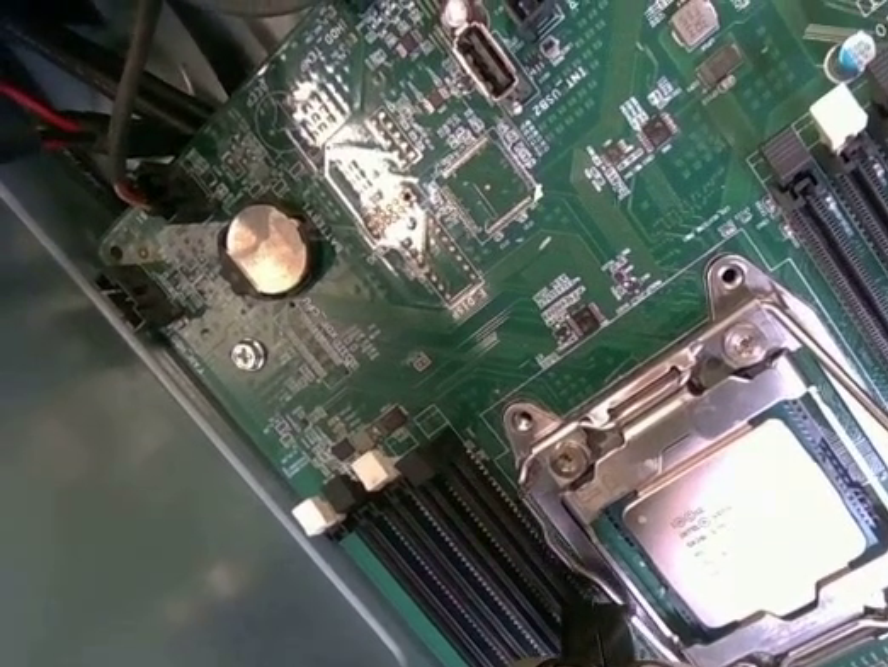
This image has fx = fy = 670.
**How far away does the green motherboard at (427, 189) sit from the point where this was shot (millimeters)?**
About 145mm from the camera.

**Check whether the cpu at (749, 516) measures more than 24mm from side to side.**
Yes.

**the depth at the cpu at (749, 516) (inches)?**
Depth: 5.8in.

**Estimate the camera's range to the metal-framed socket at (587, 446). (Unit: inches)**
I'd estimate 6.0in.

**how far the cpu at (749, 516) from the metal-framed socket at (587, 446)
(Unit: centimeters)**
That's roughly 3.9cm.

